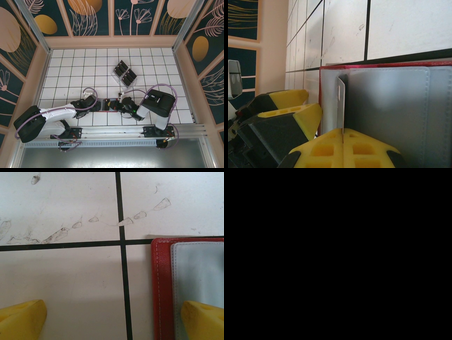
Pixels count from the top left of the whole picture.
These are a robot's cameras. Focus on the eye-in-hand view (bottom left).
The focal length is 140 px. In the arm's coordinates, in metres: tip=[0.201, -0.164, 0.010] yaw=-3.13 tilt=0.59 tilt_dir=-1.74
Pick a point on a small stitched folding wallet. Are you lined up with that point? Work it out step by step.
Small stitched folding wallet: pixel (161, 287)
Where the gripper would land: (112, 305)
Error right in the image ~ 0.034 m
Error up in the image ~ 0.013 m
Image right, in the arm's axes = (cos(yaw), sin(yaw)) = (cos(-3.13), sin(-3.13)) = (-1.000, -0.012)
Image up, in the arm's axes = (-sin(yaw), cos(yaw)) = (0.012, -1.000)
Move = error right * image right + error up * image up = 0.034 * (-1.000, -0.012) + 0.013 * (0.012, -1.000) = (-0.034, -0.013) m
Goal = tip + move = (0.201, -0.164) + (-0.034, -0.013) = (0.167, -0.177) m
Distance to move = sqrt((-0.034)**2 + (-0.013)**2) = 0.036 m
Lined up (within 0.02 m)? 0.036 >= 0.02, so no
